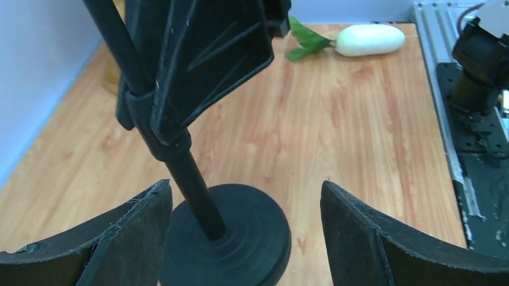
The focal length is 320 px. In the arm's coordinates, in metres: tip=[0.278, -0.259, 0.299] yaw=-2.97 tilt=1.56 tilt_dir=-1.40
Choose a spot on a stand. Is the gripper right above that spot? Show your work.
Stand: pixel (228, 247)
Spot straight below the gripper: (268, 261)
Offset right in the image ≈ -0.030 m
Offset up in the image ≈ 0.011 m
Image right, in the arm's axes = (cos(yaw), sin(yaw)) = (cos(-2.97), sin(-2.97)) = (-0.985, -0.171)
Image up, in the arm's axes = (-sin(yaw), cos(yaw)) = (0.171, -0.985)
Move = offset right × image right + offset up × image up = -0.030 × (-0.985, -0.171) + 0.011 × (0.171, -0.985) = (0.031, -0.006) m
New position = tip + move = (0.278, -0.259) + (0.031, -0.006) = (0.309, -0.265) m
Distance to move = √(0.031² + (-0.006)²) = 0.032 m
Lined up (within 0.02 m)? 0.032 ≥ 0.02, so no
